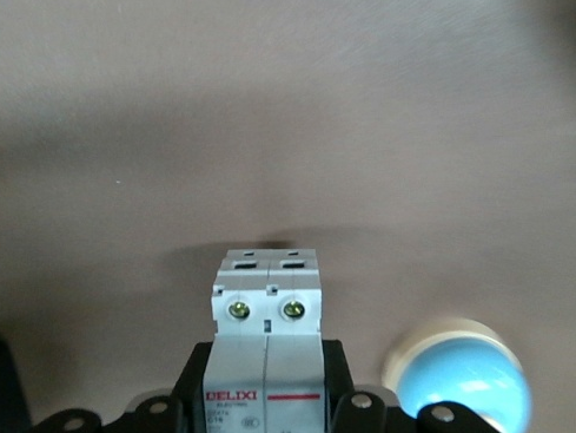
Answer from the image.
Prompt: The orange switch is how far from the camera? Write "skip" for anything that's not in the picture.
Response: skip

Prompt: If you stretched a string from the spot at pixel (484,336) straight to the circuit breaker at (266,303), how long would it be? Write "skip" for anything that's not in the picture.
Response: about 12.1 cm

